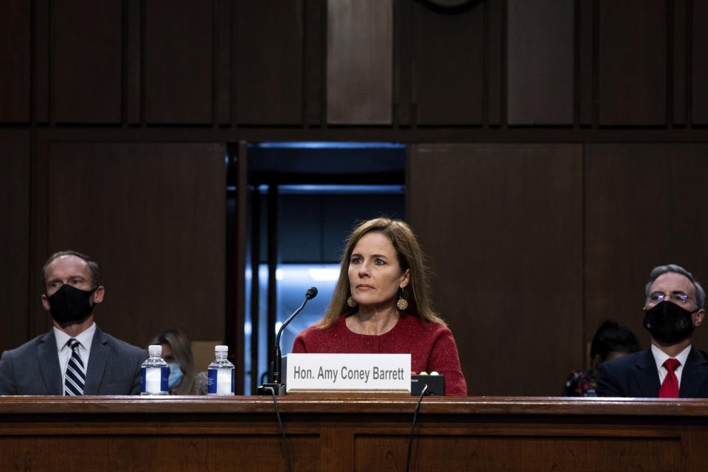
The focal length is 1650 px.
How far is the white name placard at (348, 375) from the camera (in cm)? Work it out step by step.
Edges: (286, 372), (411, 373)
Actual size ≈ 32.9 cm
Size in pixels = √((411 - 286)² + (373 - 372)²) = 125 px
Distance from the camera = focal length × actual size / size in pixels = 1650 × 32.9 / 125 = 434.3 cm
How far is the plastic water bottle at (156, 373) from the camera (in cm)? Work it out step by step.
Edges: (155, 344), (154, 395)
Actual size ≈ 17.9 cm
Size in pixels = √((155 - 154)² + (395 - 344)²) = 51 px
Distance from the camera = focal length × actual size / size in pixels = 1650 × 17.9 / 51 = 579.1 cm
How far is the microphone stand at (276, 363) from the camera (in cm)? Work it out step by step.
Edges: (311, 286), (273, 395)
Actual size ≈ 34.5 cm
Size in pixels = √((311 - 273)² + (395 - 286)²) = 115 px
Distance from the camera = focal length × actual size / size in pixels = 1650 × 34.5 / 115 = 495.0 cm
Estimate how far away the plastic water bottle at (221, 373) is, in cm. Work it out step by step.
Edges: (221, 345), (220, 395)
Actual size ≈ 16.5 cm
Size in pixels = √((221 - 220)² + (395 - 345)²) = 50 px
Distance from the camera = focal length × actual size / size in pixels = 1650 × 16.5 / 50 = 544.5 cm
